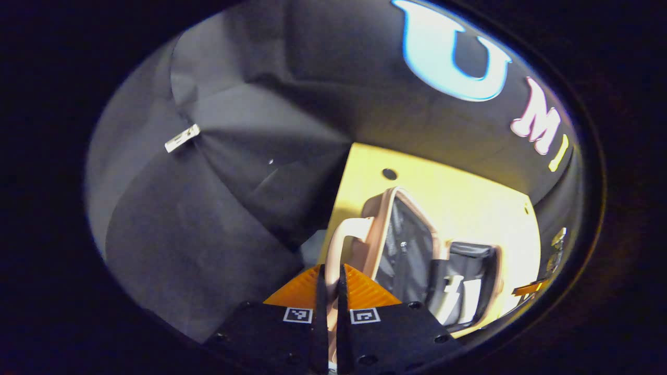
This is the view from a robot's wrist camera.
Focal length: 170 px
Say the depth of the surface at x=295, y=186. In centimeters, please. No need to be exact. Approximately 63 cm
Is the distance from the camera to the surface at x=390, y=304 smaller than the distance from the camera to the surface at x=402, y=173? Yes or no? Yes
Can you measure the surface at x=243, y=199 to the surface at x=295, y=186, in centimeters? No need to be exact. Approximately 22 cm
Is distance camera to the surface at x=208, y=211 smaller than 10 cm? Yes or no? No
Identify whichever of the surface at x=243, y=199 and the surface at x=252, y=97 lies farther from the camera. The surface at x=243, y=199
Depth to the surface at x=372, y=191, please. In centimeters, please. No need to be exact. Approximately 47 cm
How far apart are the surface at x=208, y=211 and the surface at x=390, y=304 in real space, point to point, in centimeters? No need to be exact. Approximately 44 cm
